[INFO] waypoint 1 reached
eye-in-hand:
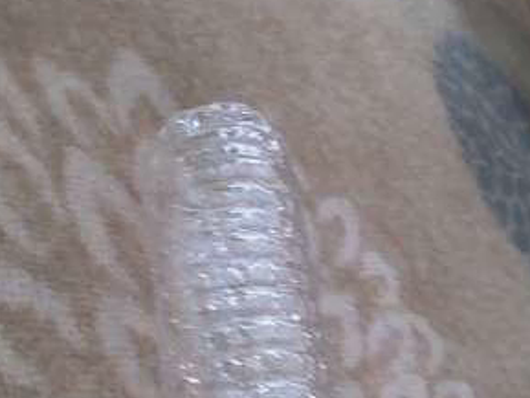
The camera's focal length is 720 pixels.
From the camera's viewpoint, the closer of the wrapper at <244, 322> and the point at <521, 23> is the wrapper at <244, 322>.
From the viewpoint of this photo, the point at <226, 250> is 0.25 metres away.
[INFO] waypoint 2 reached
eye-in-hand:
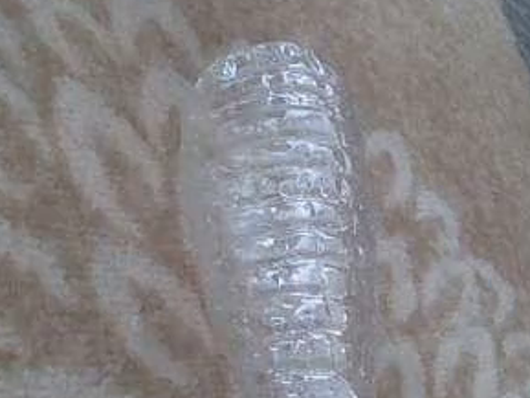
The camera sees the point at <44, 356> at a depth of 0.20 metres.
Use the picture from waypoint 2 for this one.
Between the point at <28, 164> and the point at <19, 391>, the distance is 0.08 metres.
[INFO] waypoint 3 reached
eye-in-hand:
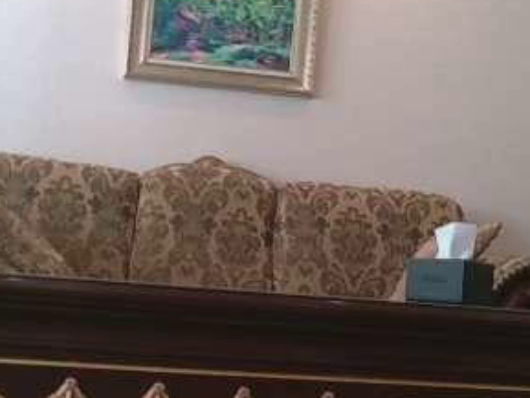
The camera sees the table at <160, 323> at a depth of 0.90 metres.
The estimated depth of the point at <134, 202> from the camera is 2.80 metres.
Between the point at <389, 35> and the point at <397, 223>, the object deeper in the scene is the point at <389, 35>.
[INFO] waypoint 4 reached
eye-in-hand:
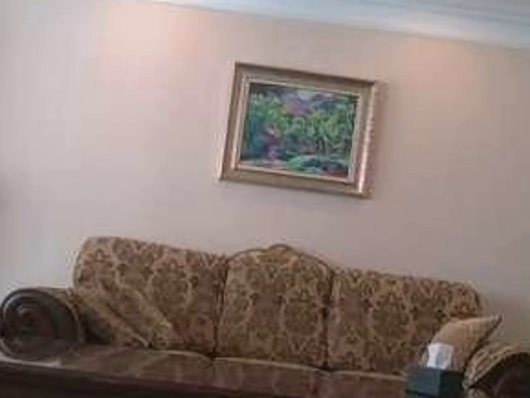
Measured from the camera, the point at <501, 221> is 3.96 metres away.
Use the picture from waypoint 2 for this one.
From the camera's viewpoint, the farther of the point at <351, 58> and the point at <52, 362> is the point at <351, 58>.
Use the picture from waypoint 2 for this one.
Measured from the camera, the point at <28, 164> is 0.23 metres away.
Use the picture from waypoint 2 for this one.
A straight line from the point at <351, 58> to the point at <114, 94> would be 0.18 metres long.
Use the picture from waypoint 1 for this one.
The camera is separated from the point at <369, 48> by 0.61 metres.
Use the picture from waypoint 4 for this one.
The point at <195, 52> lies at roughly 4.08 metres from the camera.
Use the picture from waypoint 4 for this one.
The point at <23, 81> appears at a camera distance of 4.04 metres.
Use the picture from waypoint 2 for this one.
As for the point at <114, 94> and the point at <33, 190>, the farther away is the point at <114, 94>.
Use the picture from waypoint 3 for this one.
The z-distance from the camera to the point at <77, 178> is 2.77 metres.
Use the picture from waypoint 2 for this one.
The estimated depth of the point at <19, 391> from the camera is 0.19 metres.
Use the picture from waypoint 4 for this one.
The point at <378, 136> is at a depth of 4.02 metres.
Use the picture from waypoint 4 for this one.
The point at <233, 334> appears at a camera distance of 3.51 metres.
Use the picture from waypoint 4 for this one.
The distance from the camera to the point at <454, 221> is 3.96 metres.
